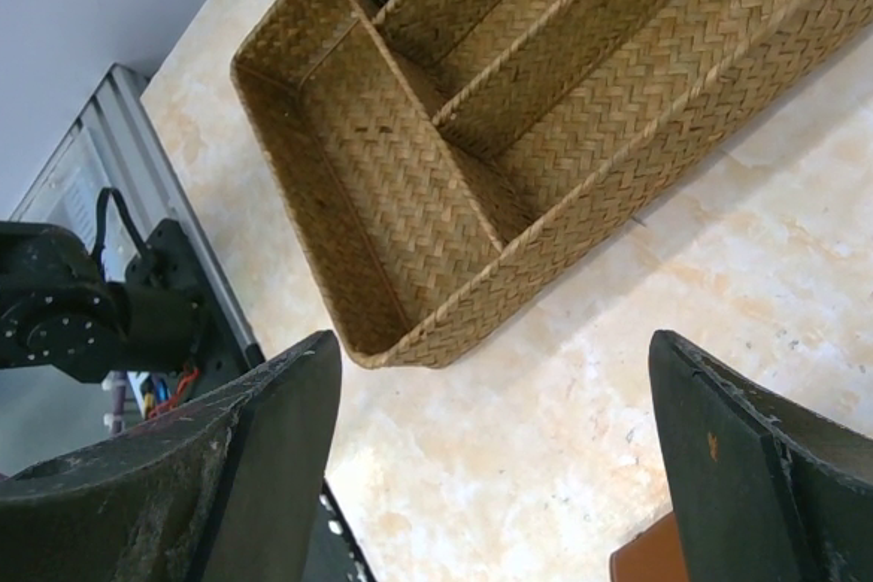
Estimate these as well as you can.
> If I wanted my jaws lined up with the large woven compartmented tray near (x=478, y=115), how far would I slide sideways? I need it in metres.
0.014 metres left to line up with the large woven compartmented tray near (x=478, y=115).
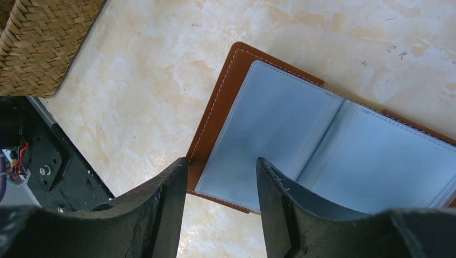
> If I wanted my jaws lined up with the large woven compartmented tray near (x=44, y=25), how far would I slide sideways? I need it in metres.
0.155 metres left to line up with the large woven compartmented tray near (x=44, y=25).
